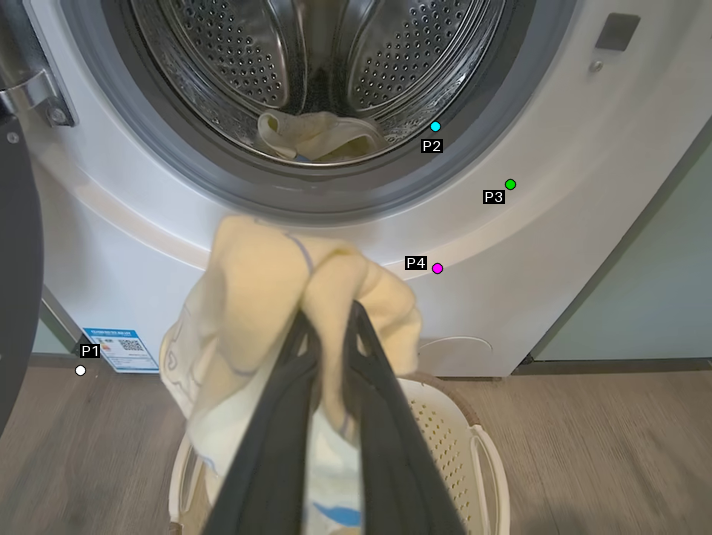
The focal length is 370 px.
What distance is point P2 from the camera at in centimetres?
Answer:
32.9 cm or so.
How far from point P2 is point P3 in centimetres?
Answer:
I get 8.4 cm.
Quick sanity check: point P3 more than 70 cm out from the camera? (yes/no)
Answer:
no
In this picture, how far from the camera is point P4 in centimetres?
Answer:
I'd estimate 37.4 cm.
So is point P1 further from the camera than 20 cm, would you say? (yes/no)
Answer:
yes
